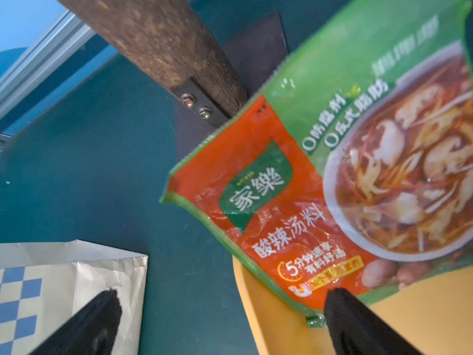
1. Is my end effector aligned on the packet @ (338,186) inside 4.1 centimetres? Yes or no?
no
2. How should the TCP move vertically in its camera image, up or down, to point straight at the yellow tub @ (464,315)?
down
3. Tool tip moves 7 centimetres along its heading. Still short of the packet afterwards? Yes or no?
no
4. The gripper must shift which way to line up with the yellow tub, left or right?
right
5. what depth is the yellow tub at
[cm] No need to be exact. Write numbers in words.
thirteen centimetres
